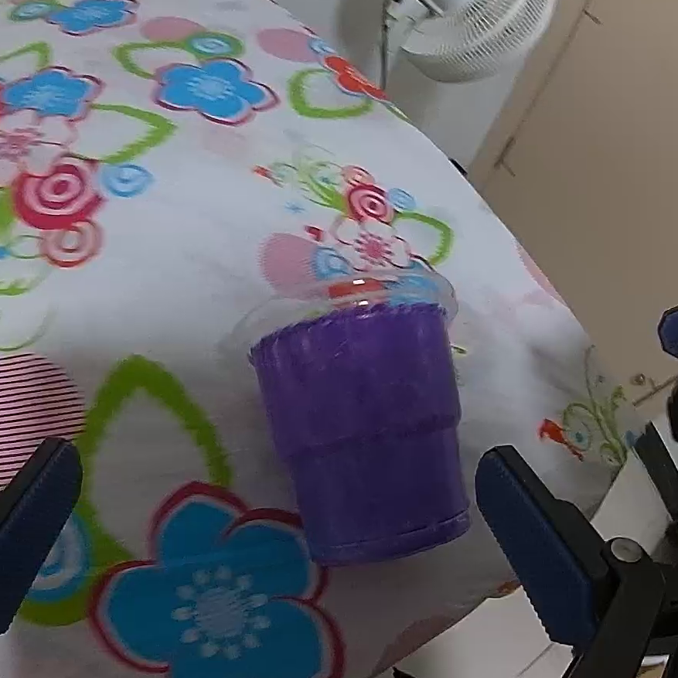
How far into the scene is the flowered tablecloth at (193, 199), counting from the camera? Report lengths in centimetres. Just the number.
23.6
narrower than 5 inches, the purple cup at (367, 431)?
yes
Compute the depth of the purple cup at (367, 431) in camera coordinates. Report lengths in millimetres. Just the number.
127
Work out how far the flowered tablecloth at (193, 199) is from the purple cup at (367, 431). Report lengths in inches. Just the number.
6.1
